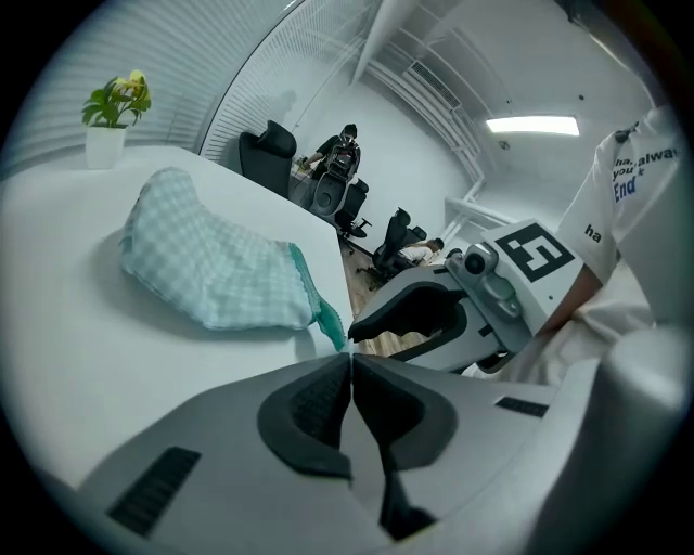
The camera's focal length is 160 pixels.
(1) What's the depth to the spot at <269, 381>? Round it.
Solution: It's 6 cm away.
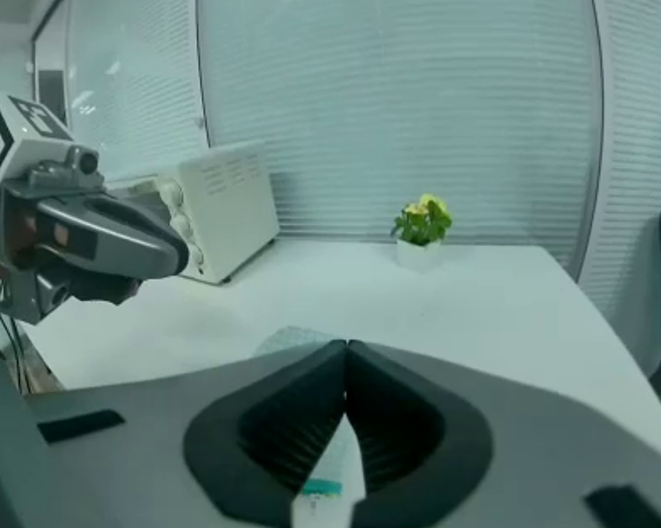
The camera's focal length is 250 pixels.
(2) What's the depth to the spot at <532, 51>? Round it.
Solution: It's 33 cm away.
